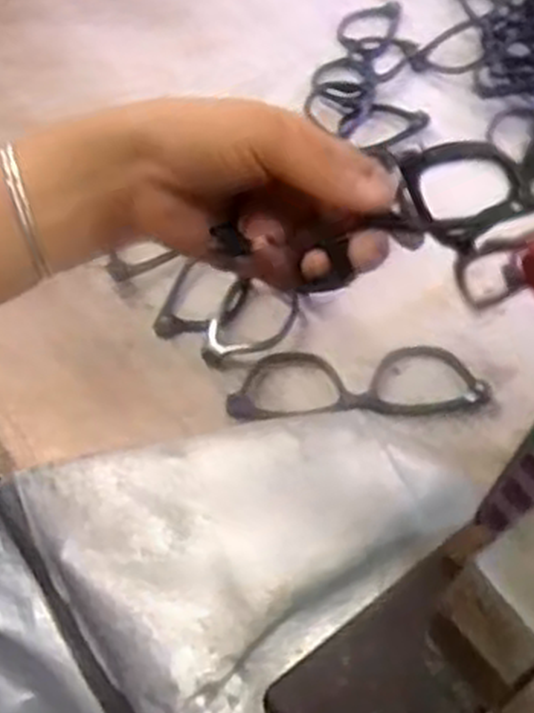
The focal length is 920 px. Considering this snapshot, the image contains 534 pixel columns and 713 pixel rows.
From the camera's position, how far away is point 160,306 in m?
0.621

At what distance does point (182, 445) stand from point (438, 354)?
0.170 metres

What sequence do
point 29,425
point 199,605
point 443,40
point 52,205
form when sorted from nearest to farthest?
point 52,205 → point 199,605 → point 29,425 → point 443,40

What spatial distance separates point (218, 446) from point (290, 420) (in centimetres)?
4.4

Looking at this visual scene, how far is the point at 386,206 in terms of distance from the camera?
418 millimetres

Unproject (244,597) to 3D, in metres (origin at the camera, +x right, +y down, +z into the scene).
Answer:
(-0.010, 0.118, 0.477)

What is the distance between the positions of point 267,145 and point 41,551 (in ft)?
0.822

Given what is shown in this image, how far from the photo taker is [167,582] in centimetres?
49.1

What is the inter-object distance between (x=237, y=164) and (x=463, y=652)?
241 mm

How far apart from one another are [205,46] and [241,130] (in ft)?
1.401

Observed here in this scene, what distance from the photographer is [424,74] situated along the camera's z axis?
76.4cm

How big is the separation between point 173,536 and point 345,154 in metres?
0.220

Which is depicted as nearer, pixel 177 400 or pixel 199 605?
pixel 199 605

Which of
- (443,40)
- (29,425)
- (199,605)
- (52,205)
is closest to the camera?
(52,205)

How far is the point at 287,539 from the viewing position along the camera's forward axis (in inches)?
19.44

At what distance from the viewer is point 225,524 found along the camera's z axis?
0.499 meters

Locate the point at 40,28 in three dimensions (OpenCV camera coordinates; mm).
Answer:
(-203, -293, 814)

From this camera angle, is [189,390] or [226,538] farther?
[189,390]

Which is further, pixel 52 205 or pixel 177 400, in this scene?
pixel 177 400

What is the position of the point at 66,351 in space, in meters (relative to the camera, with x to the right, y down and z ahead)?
(-0.126, -0.004, 0.600)

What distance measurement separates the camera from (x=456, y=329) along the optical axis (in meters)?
0.603

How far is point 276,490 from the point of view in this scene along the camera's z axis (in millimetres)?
508

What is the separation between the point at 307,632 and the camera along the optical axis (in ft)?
1.562
